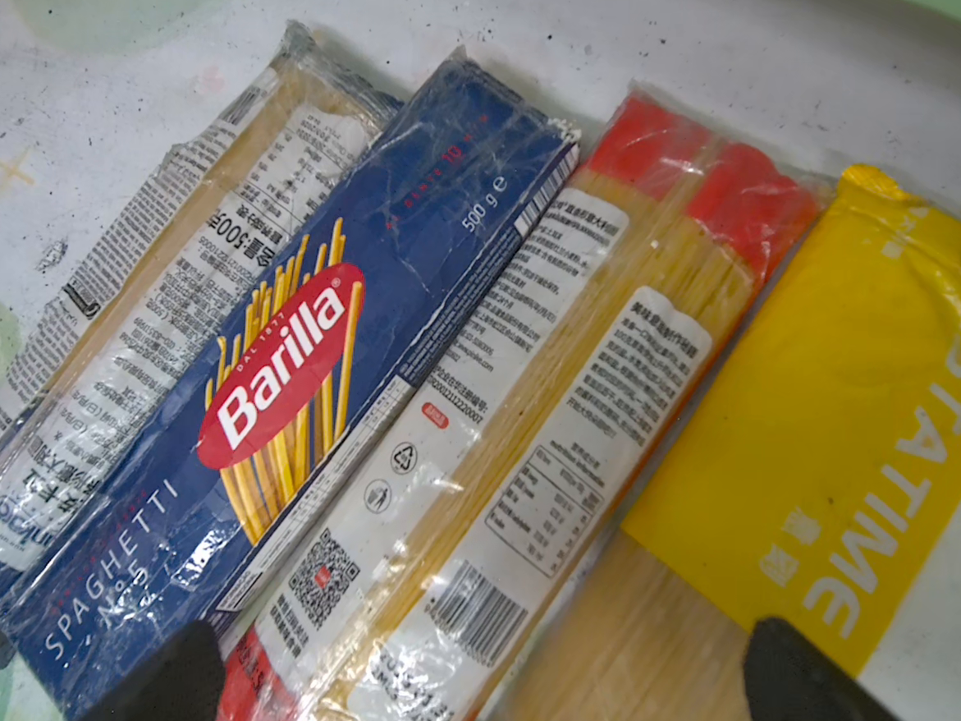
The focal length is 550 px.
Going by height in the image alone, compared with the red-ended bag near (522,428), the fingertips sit lower.
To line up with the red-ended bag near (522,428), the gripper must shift right.
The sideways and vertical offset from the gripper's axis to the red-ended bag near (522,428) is 1.5 centimetres to the right and 2.4 centimetres down.
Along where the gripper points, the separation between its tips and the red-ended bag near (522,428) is 9.4 centimetres.
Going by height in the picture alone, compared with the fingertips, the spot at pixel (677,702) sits lower.
